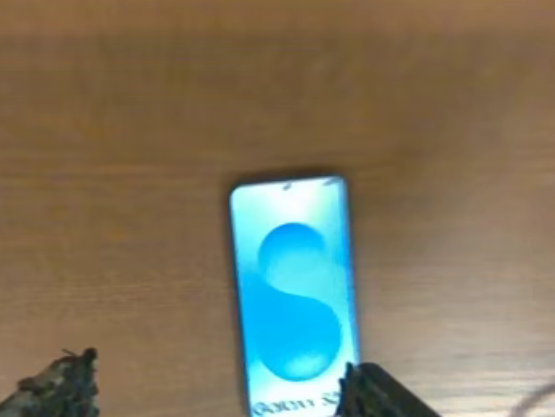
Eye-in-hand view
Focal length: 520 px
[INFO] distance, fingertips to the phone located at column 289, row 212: 9 inches.
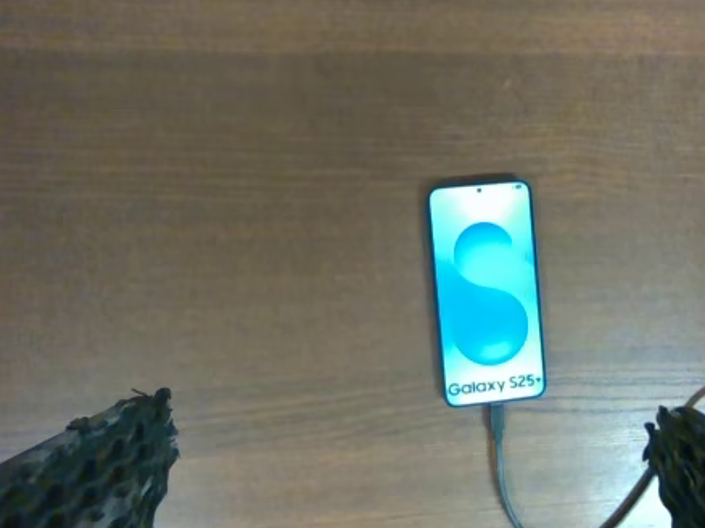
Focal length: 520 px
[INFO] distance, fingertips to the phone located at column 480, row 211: 11 inches.
